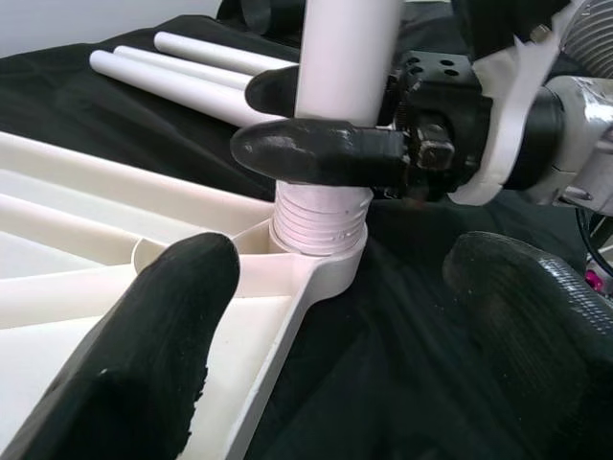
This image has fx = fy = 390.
### does the corner socket near 322,253 sit further than 30 centimetres away from the lens
(a) Yes
(b) No
b

### Which is closest to the camera between the spot at 320,49 and the spot at 70,99?
(a) the spot at 70,99
(b) the spot at 320,49
b

### Depth to the spot at 367,394, please.
(a) 30 centimetres
(b) 7 centimetres
(c) 19 centimetres
(d) 12 centimetres
c

### What is the depth value of the spot at 482,176?
(a) 8 centimetres
(b) 33 centimetres
(c) 16 centimetres
(d) 65 centimetres
c

